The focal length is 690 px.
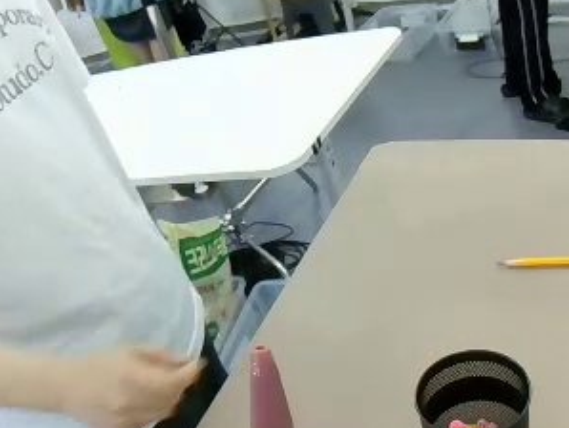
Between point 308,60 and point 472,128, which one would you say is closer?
point 308,60

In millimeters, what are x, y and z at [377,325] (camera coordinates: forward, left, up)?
(697, -95, -113)

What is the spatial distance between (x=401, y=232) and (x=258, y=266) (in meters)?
1.476

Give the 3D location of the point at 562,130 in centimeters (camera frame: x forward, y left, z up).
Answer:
(270.5, -114.0, 36.8)

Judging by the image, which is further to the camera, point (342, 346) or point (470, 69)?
point (470, 69)

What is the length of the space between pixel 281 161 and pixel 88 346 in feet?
1.554

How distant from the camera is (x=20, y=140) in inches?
23.67

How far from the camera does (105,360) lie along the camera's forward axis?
1.862 feet

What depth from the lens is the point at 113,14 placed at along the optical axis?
109.84 inches

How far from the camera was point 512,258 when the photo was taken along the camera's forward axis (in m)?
0.726

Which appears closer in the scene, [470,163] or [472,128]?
[470,163]

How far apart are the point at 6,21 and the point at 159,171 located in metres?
0.585

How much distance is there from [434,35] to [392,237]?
336.9 centimetres

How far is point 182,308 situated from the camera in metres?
0.821

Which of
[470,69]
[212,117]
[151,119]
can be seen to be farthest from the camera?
[470,69]

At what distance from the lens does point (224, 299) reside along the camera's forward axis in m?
1.992

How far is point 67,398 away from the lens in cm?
54.3

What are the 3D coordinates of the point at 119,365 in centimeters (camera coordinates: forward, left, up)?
(56.6, 14.1, -12.7)

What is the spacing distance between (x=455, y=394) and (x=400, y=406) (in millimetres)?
103

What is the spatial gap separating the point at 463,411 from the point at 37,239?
0.408 metres

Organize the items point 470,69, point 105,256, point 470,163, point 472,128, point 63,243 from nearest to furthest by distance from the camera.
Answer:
point 63,243 < point 105,256 < point 470,163 < point 472,128 < point 470,69

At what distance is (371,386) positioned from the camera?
0.628 metres

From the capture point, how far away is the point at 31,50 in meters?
0.626
